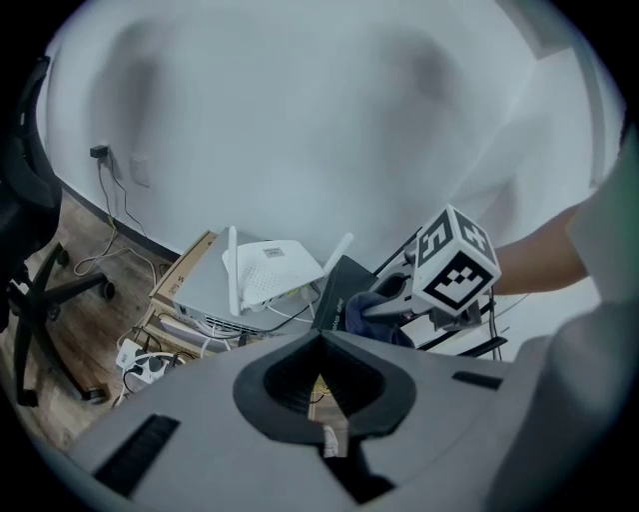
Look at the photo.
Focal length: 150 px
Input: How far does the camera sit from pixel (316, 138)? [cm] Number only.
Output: 26.1
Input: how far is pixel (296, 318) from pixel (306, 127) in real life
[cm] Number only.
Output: 36.3
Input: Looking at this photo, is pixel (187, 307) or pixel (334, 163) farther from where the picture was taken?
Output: pixel (334, 163)
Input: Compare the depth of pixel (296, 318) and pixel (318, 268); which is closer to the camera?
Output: pixel (296, 318)
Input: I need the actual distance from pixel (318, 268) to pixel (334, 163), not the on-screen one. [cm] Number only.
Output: 23.2
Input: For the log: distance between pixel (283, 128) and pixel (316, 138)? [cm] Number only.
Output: 7.0
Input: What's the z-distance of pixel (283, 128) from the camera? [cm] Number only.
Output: 24.6
